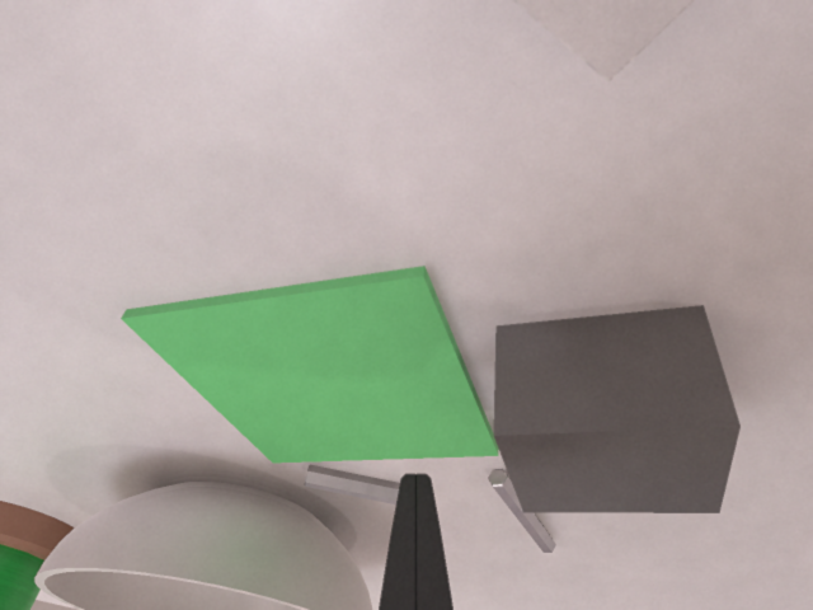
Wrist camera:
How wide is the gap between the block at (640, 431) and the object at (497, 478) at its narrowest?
4.2cm

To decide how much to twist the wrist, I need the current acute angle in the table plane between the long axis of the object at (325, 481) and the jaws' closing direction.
12 degrees

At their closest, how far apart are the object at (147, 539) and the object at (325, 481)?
2.1cm

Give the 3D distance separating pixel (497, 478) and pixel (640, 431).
10.3cm

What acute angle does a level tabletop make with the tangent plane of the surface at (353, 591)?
72 degrees

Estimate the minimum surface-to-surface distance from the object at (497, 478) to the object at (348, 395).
1.7cm

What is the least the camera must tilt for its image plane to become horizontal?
49 degrees

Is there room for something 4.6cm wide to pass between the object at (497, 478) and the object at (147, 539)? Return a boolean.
True

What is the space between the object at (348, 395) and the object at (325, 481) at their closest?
0.8cm

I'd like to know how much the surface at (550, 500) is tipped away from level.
0 degrees

